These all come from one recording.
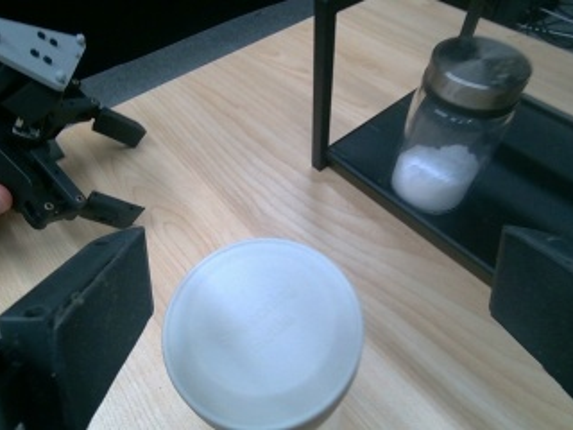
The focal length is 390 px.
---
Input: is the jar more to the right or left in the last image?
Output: right
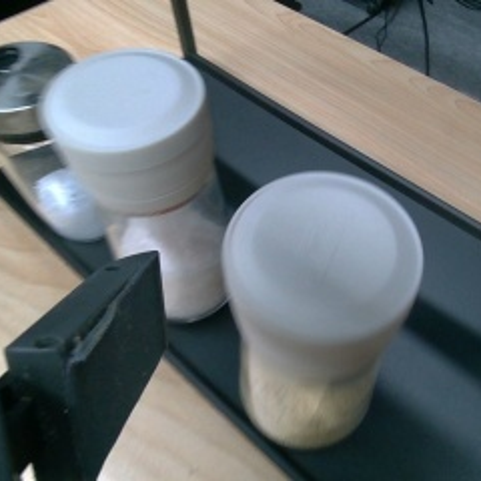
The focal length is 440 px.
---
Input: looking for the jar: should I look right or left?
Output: left
